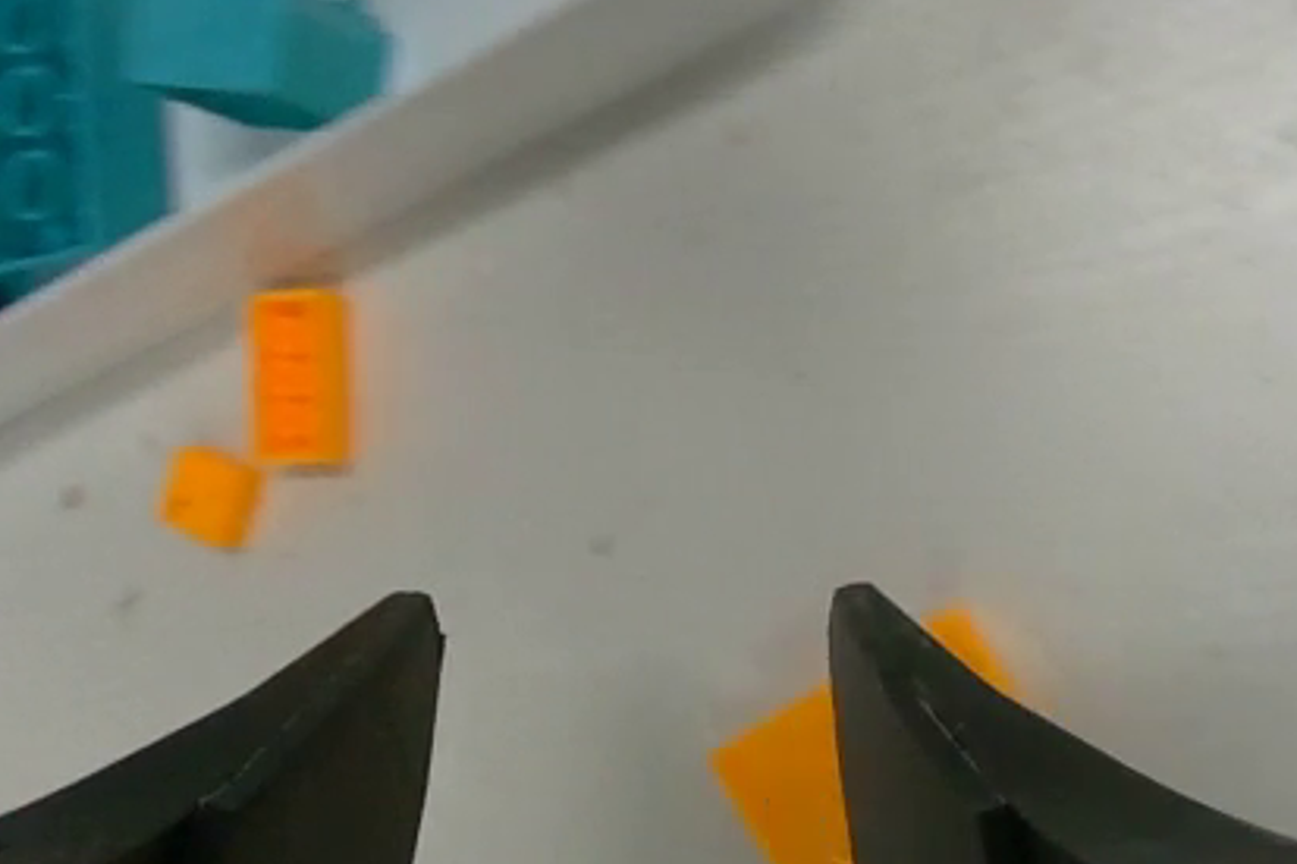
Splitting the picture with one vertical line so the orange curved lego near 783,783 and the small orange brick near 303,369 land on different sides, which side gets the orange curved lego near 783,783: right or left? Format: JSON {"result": "right"}
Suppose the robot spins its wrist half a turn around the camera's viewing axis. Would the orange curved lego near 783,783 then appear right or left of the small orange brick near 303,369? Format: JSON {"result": "left"}
